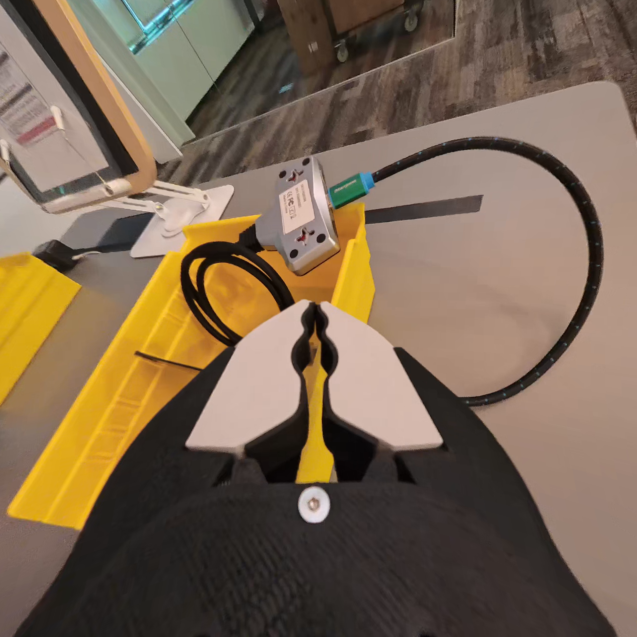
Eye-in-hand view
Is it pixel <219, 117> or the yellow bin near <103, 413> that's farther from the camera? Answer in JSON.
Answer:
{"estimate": "pixel <219, 117>"}
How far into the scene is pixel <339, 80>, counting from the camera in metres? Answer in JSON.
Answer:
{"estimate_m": 2.31}
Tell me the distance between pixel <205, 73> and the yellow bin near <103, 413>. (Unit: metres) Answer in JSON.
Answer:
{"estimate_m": 5.17}
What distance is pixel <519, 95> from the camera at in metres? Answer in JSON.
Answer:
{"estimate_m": 1.34}
